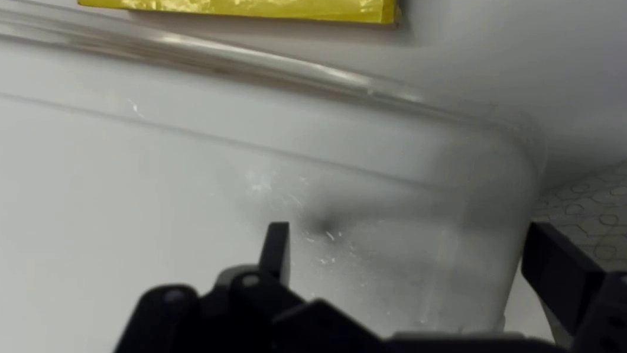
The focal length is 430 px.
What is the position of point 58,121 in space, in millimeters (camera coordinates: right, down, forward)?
(-100, -22, 174)

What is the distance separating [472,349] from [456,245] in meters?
0.07

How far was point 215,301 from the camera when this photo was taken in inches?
4.52

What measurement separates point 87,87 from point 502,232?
0.529 feet

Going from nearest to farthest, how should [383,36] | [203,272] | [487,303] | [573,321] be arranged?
[573,321] → [487,303] → [203,272] → [383,36]

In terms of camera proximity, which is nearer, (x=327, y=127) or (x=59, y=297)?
(x=327, y=127)

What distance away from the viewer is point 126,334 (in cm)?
9.5

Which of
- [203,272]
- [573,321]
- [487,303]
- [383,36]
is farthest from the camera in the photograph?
[383,36]

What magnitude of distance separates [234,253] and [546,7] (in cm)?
20.7

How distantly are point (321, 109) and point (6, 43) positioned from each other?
0.12m

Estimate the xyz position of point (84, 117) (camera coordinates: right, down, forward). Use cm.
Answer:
(-8.9, -2.3, 17.1)

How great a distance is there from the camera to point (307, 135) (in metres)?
0.15

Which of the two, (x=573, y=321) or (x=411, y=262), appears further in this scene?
(x=411, y=262)

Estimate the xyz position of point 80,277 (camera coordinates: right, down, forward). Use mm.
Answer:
(-100, 43, 187)

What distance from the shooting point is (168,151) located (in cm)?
16.7

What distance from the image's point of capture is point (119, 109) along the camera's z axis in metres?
0.17

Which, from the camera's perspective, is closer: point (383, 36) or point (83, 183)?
point (83, 183)

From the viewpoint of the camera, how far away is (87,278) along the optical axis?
18.7cm

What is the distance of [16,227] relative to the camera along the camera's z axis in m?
0.19

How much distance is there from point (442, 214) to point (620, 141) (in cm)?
15.7

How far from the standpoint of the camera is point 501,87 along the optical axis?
0.25 m

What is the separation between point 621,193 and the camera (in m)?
0.21

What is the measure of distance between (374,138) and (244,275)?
0.07 m
